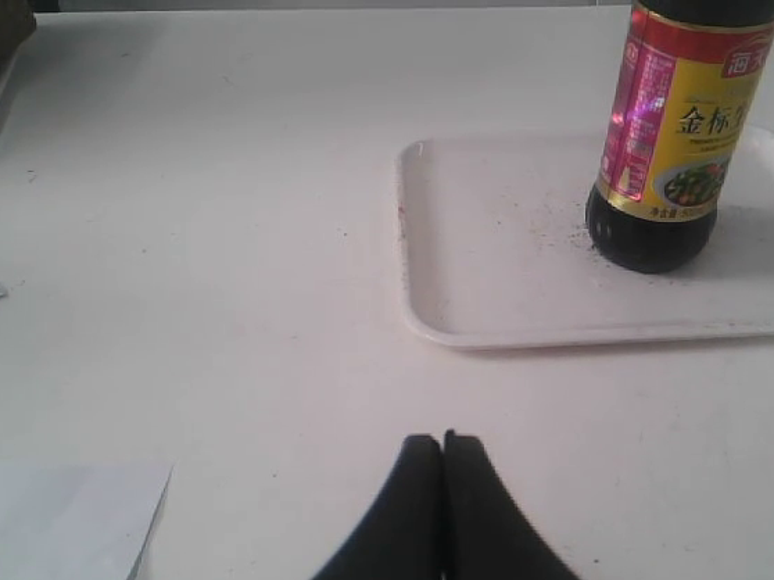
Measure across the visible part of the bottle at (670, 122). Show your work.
Actual span: about 5.8 cm
Opposite edges: (614, 104), (735, 144)
Span in the image = sqrt((735 - 614)^2 + (144 - 104)^2) = 127 px
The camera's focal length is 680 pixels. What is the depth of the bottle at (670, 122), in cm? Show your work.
Depth = focal length * actual span / span in the image = 680 * 5.8 / 127 = 31.1 cm
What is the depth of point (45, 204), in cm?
42.0
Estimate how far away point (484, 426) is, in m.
0.294
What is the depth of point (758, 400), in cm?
30.5
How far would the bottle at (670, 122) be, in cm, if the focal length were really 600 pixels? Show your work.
Depth = focal length * actual span / span in the image = 600 * 5.8 / 127 = 27.4 cm
